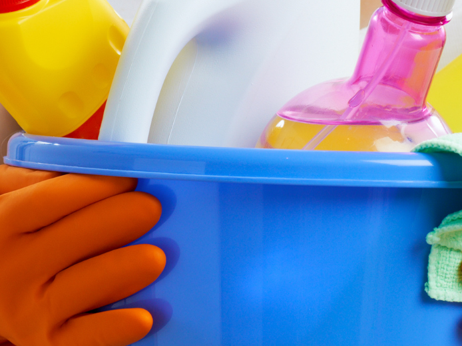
Which one is closer to the lens, the pink translucent bottle at <371, 92> or the blue plastic bucket at <285, 241>, in this image? Tell me briefly.
The blue plastic bucket is closest.

